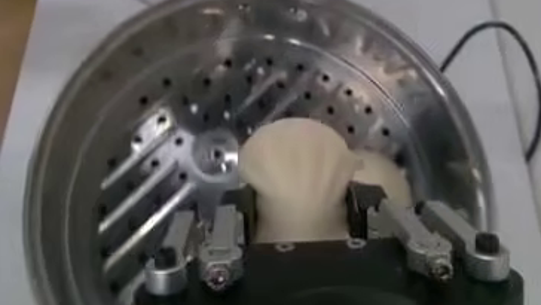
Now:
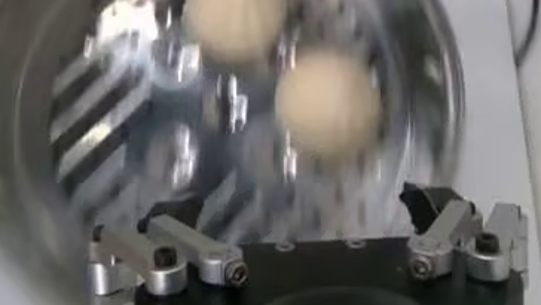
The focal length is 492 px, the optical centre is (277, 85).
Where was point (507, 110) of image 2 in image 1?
[522, 207]
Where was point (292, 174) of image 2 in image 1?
hidden
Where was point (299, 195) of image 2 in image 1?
hidden
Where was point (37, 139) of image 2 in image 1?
[86, 236]
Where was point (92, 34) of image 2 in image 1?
[138, 139]
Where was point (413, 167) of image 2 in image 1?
hidden
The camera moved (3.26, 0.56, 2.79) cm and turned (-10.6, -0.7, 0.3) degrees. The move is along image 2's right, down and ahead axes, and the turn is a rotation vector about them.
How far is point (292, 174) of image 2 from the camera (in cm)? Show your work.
Same point in image 1: hidden, so can't triangulate
Depth ≈ 34.9 cm
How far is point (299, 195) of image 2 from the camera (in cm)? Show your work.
Same point in image 1: hidden, so can't triangulate
Depth ≈ 34.7 cm
